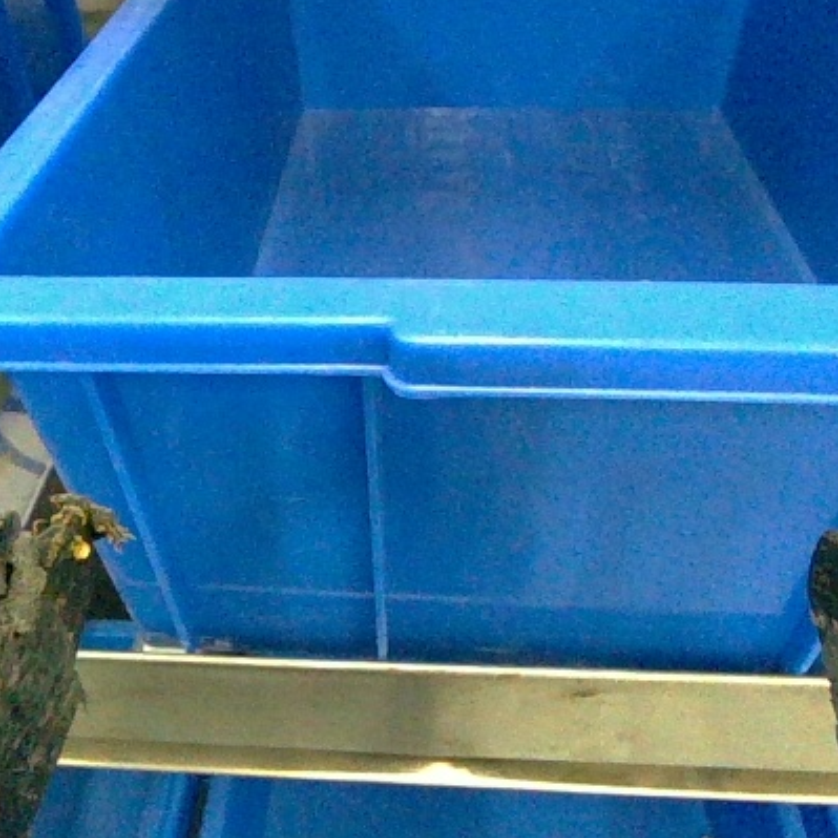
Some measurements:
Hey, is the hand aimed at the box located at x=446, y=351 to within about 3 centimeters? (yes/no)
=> Yes.
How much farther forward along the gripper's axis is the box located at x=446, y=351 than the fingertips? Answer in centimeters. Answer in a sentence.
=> The forward offset of the box located at x=446, y=351 from the gripper's fingertips along the gripper's pointing direction is 6.9 centimeters.
